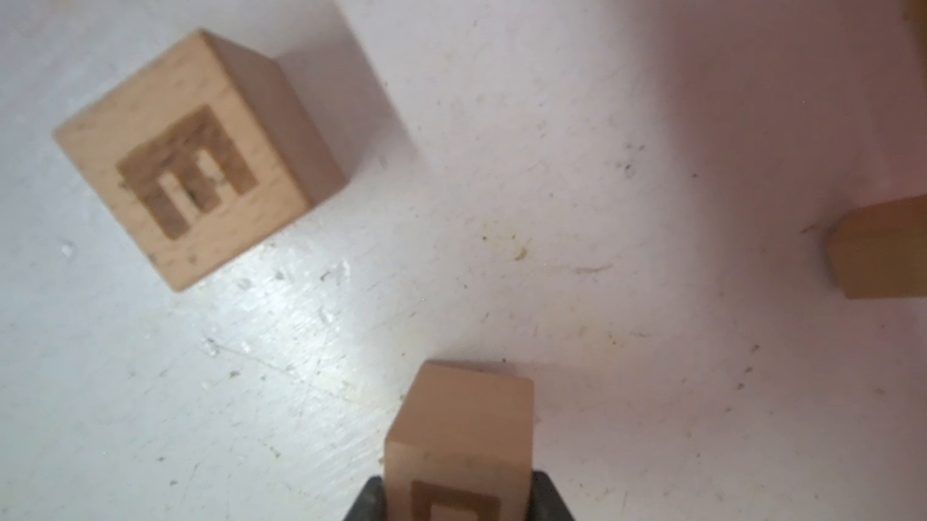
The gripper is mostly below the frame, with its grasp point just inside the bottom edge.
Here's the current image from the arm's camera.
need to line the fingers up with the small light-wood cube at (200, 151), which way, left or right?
left
